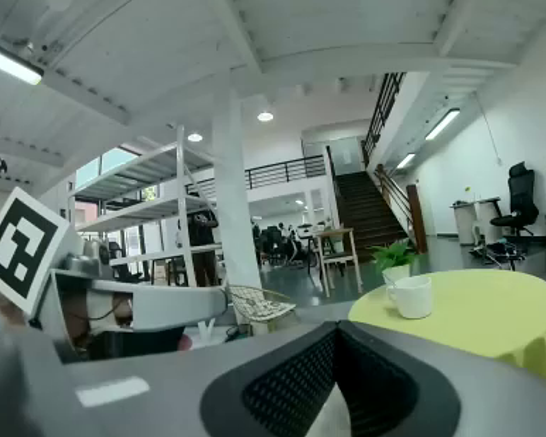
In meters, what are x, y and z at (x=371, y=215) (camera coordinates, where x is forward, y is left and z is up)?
(4.652, -2.291, 0.067)

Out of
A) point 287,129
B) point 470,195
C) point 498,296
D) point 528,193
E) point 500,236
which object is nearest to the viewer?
point 498,296

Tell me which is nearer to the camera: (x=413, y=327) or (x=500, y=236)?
(x=413, y=327)

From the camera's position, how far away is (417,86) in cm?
208.0

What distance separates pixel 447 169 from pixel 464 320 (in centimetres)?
451.8

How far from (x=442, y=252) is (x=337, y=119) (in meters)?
6.14

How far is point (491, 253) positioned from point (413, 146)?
356.8cm

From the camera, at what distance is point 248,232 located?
209.8 centimetres

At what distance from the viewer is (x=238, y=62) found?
206.0cm

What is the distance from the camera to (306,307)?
2088mm

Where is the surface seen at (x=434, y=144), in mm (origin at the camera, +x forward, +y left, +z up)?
(3643, -3461, 1684)

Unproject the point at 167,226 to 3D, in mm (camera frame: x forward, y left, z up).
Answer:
(8130, 3971, -313)

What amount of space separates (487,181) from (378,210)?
8.492 ft

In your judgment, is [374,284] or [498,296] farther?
[374,284]

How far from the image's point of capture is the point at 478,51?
1315 mm

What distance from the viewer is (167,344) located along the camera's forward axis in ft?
0.58

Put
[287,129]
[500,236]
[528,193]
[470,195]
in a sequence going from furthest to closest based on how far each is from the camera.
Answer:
1. [287,129]
2. [470,195]
3. [500,236]
4. [528,193]

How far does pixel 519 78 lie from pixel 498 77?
400 mm

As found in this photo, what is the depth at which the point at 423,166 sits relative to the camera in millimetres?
4343

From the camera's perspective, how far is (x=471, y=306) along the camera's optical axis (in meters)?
0.35

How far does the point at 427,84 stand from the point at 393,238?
9.825ft

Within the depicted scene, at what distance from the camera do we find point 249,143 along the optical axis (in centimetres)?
815.4

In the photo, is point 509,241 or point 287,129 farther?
point 287,129
